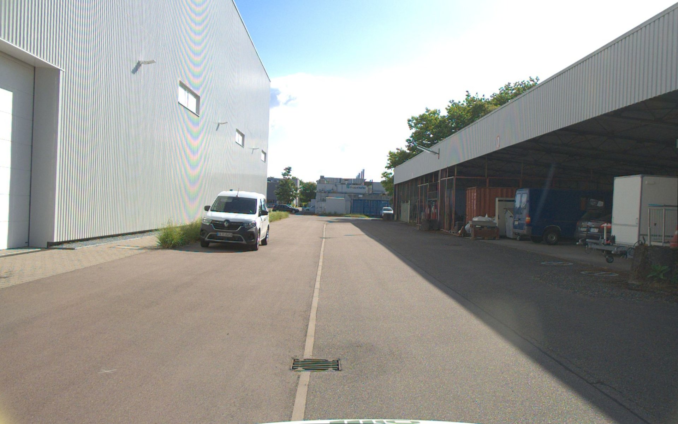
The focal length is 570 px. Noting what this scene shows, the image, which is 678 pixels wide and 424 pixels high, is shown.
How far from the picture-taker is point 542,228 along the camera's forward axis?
23987mm

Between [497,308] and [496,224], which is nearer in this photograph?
[497,308]

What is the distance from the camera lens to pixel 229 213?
18.0 meters

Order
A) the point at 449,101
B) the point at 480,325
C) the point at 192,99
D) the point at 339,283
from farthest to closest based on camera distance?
the point at 449,101, the point at 192,99, the point at 339,283, the point at 480,325

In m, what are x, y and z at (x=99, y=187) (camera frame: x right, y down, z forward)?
(-7.46, -0.62, 17.39)

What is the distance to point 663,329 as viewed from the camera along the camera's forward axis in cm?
717

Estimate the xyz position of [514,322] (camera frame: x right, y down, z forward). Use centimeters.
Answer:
(226, 144, 758)

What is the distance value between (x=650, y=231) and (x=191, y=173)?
21.1 m

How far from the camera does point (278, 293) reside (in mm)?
10042

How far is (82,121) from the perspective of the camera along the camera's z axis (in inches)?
628

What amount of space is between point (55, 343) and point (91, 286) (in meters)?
3.91

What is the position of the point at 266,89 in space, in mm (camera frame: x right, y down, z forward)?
(-8229, -12019, 60231)

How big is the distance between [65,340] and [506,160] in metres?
39.0

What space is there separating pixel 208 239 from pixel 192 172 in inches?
493

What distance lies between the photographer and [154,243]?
18.3m

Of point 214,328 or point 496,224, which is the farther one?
point 496,224

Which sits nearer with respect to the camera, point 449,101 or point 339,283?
point 339,283

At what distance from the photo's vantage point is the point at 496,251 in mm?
20110

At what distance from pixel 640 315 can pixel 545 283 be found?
352 centimetres

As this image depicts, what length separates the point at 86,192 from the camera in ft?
53.7

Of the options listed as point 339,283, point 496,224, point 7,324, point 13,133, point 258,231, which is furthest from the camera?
point 496,224

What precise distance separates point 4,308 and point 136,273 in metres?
3.98

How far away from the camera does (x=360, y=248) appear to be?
68.4 feet
